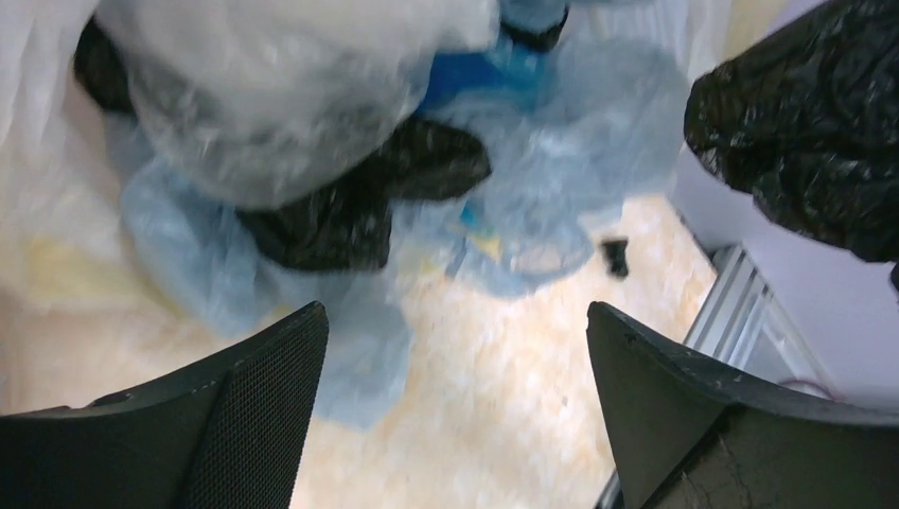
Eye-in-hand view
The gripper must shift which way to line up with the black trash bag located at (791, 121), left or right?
Right.

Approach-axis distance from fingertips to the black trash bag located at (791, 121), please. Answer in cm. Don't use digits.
Five centimetres.

